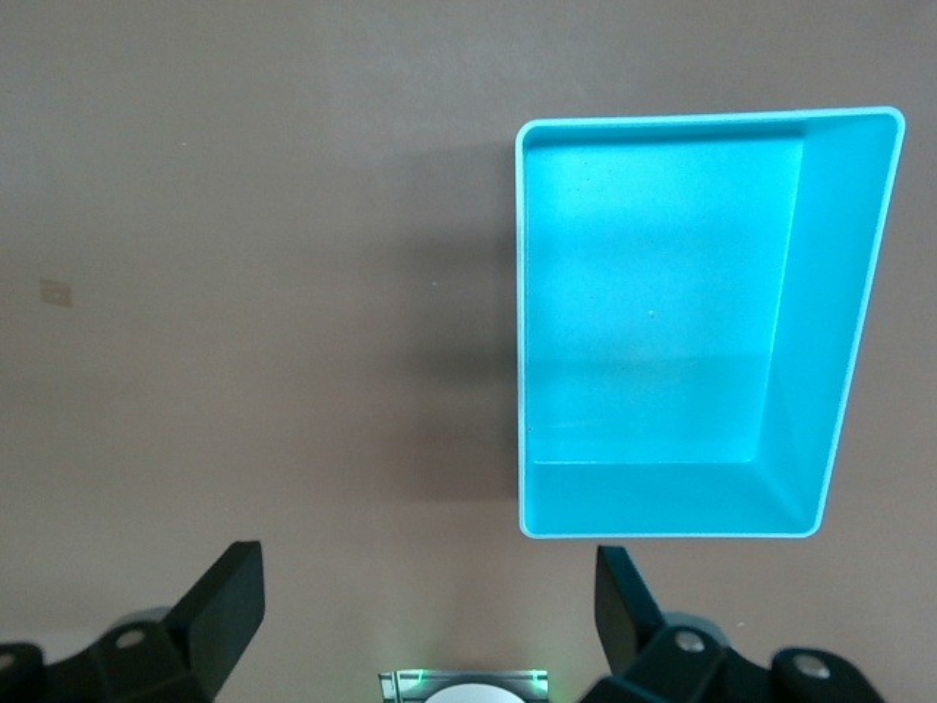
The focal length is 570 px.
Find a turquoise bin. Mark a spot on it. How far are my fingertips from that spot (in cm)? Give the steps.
Where the fingertips would meet: at (434, 560), depth ~ 16.4 cm
Turquoise bin: at (697, 249), depth ~ 47.6 cm
Ahead = object depth - fingertip depth = 47.6 - 16.4 = 31.2 cm
Right of the fingertips ~ 20.1 cm
Down from the fingertips ~ -14.8 cm
Distance = sqrt(ahead**2 + right**2 + down**2) = sqrt(31.2**2 + 20.1**2 + (-14.8)**2) = 40.0 cm
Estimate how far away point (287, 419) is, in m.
0.553
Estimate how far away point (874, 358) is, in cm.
50.1
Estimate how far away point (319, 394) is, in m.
0.543
